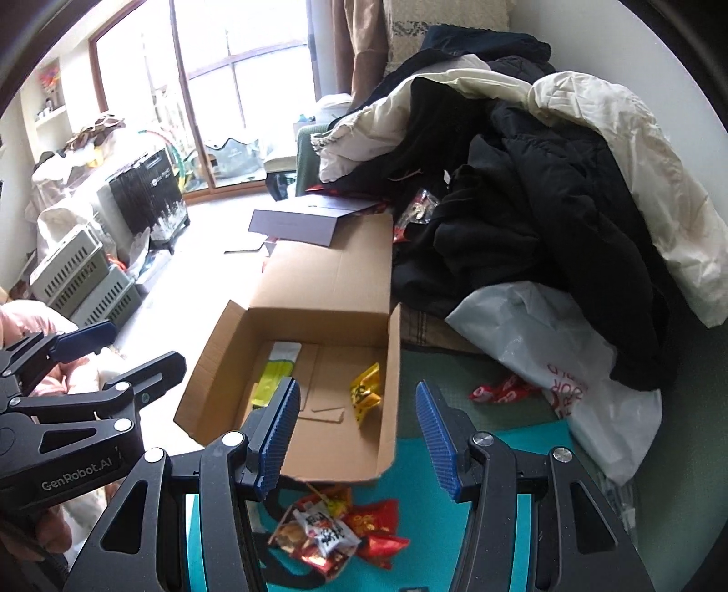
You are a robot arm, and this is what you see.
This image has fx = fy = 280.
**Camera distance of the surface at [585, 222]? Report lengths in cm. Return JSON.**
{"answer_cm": 18.5}

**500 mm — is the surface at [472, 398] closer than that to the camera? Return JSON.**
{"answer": true}

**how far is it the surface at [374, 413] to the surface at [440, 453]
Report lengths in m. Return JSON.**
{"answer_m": 0.327}

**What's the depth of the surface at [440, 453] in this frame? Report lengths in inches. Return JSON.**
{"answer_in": 3.2}

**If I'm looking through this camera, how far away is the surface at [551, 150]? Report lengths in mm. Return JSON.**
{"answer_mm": 215}

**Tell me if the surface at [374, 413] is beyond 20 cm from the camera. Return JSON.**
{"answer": true}

